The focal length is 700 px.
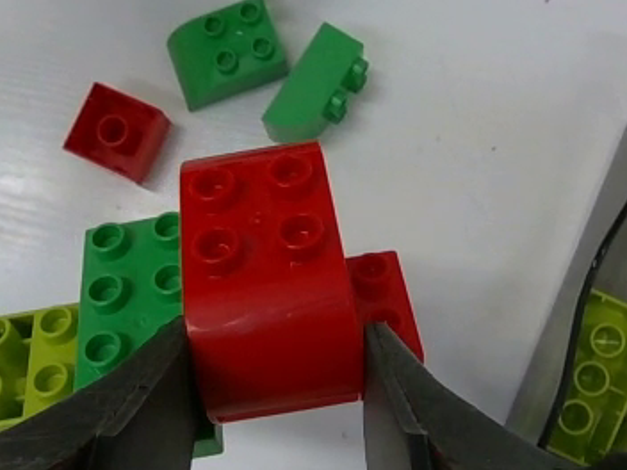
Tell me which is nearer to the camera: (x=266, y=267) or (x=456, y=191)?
(x=266, y=267)

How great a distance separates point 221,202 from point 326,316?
33mm

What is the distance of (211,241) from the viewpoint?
13.7 cm

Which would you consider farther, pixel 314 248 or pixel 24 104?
pixel 24 104

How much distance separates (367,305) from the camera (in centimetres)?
16.6

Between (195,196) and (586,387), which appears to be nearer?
(195,196)

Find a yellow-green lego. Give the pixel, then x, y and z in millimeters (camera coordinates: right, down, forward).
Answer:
(16,360), at (-74, 31, 172)

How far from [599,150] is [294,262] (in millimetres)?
214

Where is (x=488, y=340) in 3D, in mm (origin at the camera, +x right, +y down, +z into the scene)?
(74, 45, 293)

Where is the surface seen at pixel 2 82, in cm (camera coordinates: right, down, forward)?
(-14.1, -6.9, 31.7)

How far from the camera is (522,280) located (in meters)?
0.295

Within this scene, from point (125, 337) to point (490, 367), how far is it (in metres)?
0.180

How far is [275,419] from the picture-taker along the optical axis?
29.3cm

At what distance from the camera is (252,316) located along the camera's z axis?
128 mm

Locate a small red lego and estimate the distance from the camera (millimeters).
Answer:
(116, 134), 295 millimeters

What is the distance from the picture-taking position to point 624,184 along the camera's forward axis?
268 millimetres

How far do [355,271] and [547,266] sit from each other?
155 millimetres

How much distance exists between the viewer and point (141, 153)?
288mm

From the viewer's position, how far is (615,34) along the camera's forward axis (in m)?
0.306

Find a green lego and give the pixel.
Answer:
[136,292]
